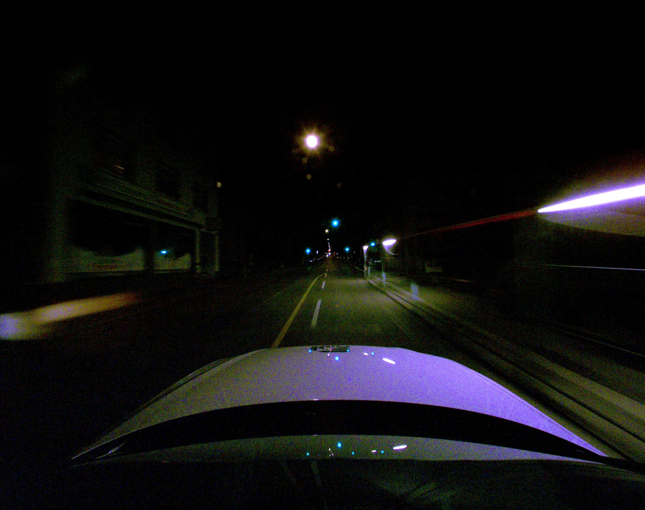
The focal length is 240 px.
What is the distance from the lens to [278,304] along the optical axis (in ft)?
25.6

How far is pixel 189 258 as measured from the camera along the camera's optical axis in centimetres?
1408

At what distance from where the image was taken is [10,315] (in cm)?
687

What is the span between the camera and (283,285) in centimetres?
1357

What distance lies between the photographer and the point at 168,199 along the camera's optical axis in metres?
12.1

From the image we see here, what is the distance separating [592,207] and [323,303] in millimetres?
20574

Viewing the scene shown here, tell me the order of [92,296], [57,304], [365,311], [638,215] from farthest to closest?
[638,215], [92,296], [57,304], [365,311]

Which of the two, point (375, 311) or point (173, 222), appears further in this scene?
point (173, 222)

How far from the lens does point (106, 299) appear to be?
341 inches

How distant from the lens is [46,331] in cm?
548

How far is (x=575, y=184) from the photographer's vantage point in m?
22.2

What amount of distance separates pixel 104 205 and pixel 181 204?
174 inches

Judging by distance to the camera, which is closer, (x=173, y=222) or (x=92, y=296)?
(x=92, y=296)

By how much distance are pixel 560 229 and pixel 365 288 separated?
1551 cm

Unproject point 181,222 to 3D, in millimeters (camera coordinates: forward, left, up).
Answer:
(13100, 7926, 1660)

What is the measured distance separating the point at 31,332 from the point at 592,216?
27.3 metres

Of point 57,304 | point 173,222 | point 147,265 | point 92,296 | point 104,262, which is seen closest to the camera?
point 57,304

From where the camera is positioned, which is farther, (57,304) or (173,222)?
(173,222)

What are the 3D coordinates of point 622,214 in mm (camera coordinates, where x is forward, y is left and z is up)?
(16233, -19915, 2625)

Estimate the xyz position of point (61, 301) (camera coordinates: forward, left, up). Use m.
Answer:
(7.23, 7.95, -1.42)

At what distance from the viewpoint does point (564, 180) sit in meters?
21.4

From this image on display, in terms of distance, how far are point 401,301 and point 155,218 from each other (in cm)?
1140

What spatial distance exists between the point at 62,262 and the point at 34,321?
69.3 inches
